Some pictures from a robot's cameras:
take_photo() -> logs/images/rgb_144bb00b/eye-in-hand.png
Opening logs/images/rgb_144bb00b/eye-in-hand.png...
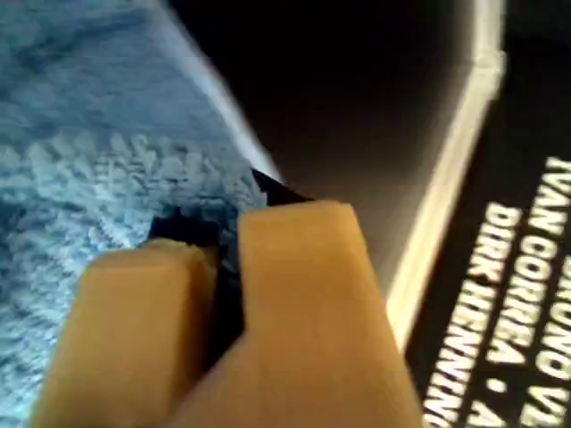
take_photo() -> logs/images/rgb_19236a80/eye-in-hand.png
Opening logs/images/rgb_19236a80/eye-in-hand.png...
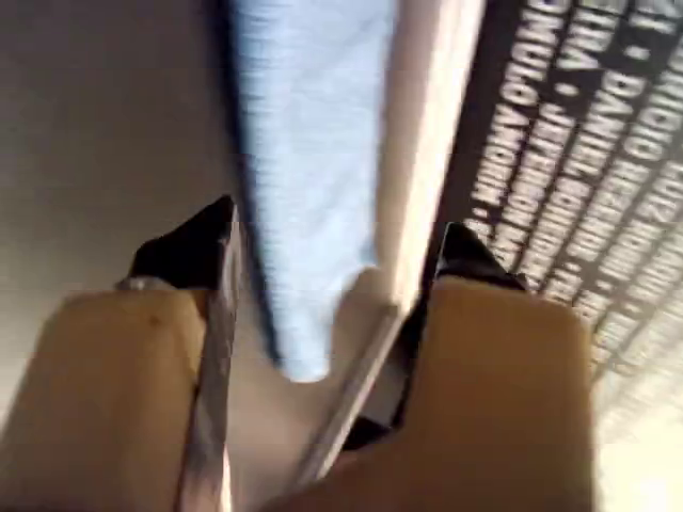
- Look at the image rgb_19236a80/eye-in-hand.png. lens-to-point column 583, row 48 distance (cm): 50.9
